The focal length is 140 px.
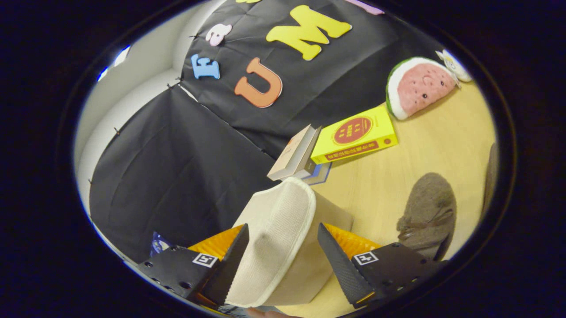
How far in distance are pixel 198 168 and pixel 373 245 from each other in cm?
111.4

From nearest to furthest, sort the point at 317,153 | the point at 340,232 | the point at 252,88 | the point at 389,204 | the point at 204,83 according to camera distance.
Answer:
1. the point at 340,232
2. the point at 389,204
3. the point at 317,153
4. the point at 252,88
5. the point at 204,83

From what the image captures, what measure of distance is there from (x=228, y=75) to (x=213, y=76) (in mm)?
167

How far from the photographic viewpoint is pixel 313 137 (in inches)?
22.43

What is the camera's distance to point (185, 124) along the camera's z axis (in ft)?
3.124

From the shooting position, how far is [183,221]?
0.726 metres

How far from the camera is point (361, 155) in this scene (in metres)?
0.380

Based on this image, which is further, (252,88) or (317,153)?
(252,88)

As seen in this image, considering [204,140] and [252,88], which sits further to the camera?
[204,140]

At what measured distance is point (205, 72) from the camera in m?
0.763

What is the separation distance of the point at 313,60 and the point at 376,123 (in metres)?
0.485

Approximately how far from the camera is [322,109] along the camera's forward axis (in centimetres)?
69.8

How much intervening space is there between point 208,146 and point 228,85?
556 millimetres

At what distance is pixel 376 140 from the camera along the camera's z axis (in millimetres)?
306

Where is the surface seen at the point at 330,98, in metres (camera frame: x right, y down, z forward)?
(0.217, -0.368, 0.632)

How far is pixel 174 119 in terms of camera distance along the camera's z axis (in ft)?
2.988

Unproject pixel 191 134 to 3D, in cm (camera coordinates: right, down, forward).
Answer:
(-78.3, -25.9, 95.6)

